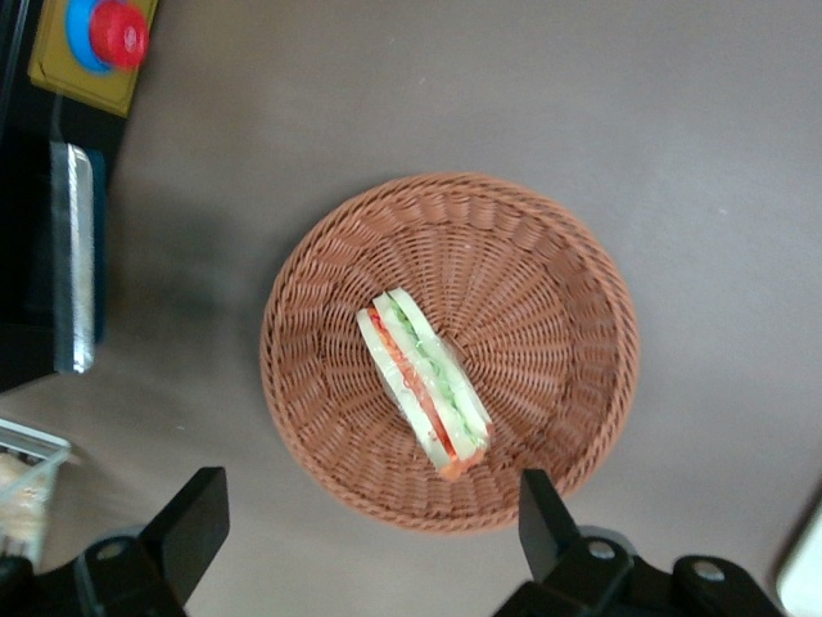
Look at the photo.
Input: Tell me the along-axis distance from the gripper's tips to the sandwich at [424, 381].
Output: The gripper's remaining advance to be level with the sandwich at [424, 381] is 191 mm.
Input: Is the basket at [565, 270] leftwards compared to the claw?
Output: No.
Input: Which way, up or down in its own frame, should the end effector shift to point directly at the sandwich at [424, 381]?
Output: To aim directly at the sandwich at [424, 381], the end effector must shift, in its own frame, down.
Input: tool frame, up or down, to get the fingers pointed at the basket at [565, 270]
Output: In the gripper frame, pointing straight at the basket at [565, 270] requires the gripper to move up.
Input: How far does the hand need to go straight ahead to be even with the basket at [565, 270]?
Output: Projected onto the approach axis, the distance from the fingertips to the basket at [565, 270] comes to 241 mm.
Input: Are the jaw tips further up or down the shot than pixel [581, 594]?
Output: In the shot, the jaw tips appear further up.
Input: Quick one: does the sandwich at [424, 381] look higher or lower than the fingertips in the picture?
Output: In the picture, the sandwich at [424, 381] appears higher than the fingertips.
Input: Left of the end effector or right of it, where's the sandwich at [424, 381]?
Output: The side of the gripper that the sandwich at [424, 381] is on is the right.
